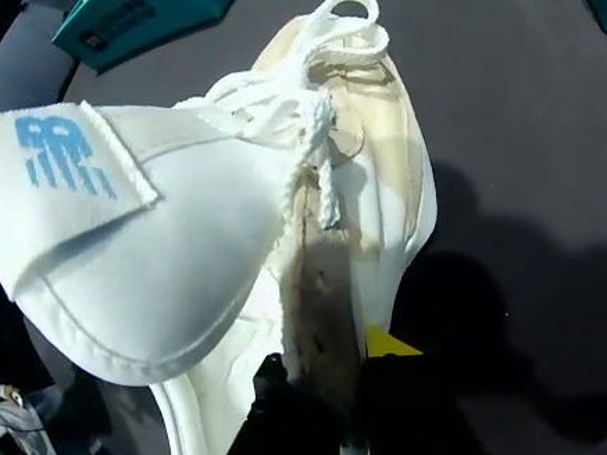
which is deeper the point at 500,117 or the point at 178,95
the point at 178,95
how far away is the point at 497,269 from the camera in this shot
In mm, please.
140 mm
i need the depth for the point at 495,258
In mm, please.
142 mm
